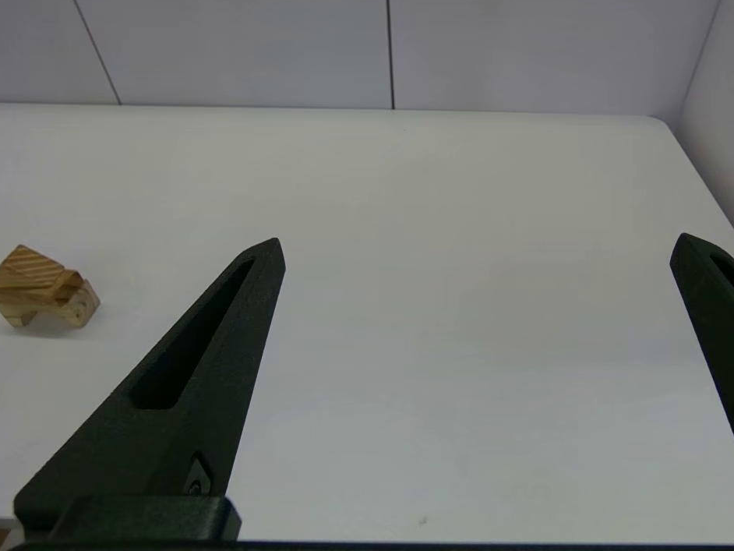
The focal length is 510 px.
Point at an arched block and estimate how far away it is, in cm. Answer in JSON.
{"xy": [80, 310], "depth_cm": 42.7}
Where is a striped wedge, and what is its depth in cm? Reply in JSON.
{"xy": [32, 275], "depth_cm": 41.2}
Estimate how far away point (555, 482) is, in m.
0.330
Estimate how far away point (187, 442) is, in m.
0.075
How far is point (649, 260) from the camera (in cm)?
50.0
